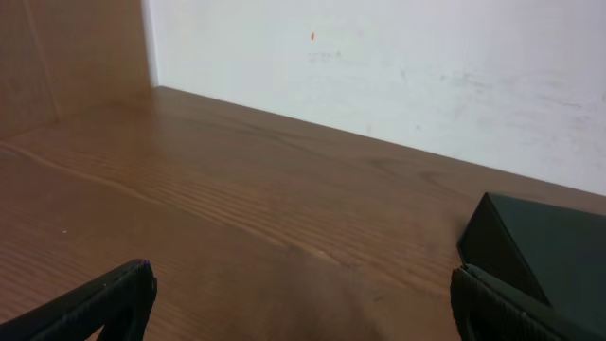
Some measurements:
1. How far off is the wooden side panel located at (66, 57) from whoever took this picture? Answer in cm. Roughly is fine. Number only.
50
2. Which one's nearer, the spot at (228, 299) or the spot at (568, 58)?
spot at (228, 299)
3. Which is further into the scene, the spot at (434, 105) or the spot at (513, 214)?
spot at (434, 105)
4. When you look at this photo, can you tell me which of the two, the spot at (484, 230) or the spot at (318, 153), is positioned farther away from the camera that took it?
spot at (318, 153)
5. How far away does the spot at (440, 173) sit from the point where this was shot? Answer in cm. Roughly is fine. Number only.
53
